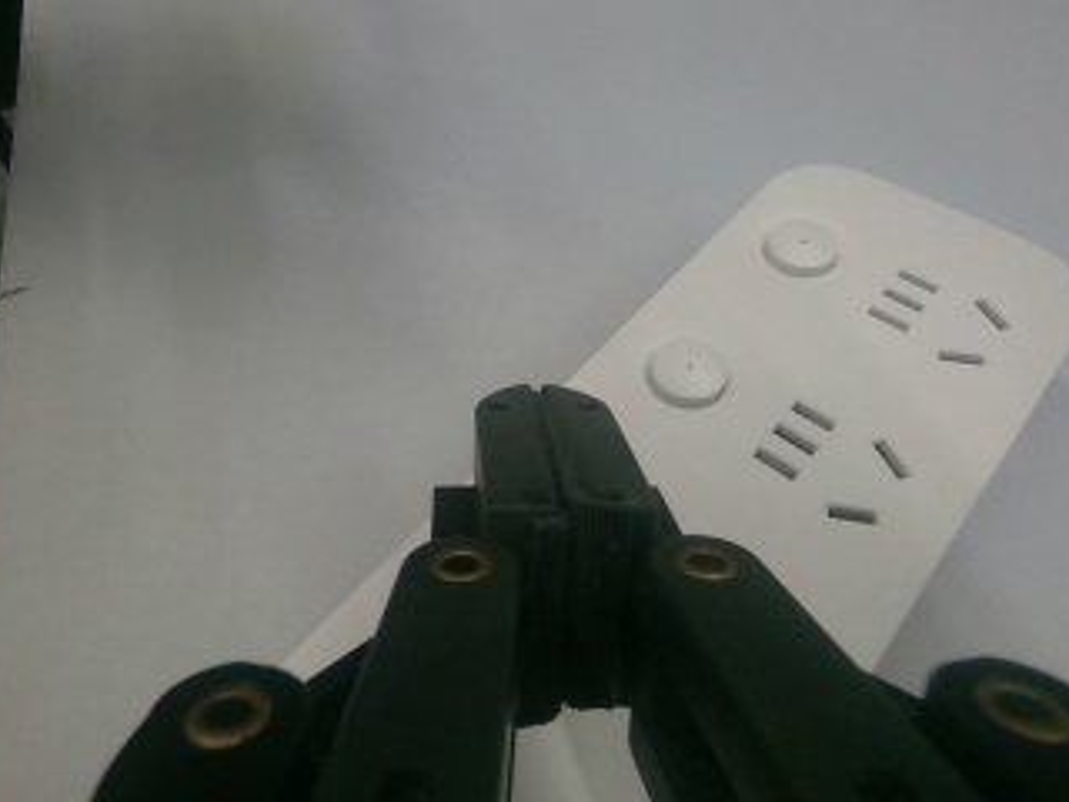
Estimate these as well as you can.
After the wrist spins the camera half a turn around its viewing axis, where would the round switch at [686, 372] be relative to the strip at [900, 382]: right or left?
a. right
b. left
a
Suppose two grippers wait at opposite side edges of the image. Which one, left or right, has the shorter reach to the strip at [900, 382]?
a. left
b. right
b
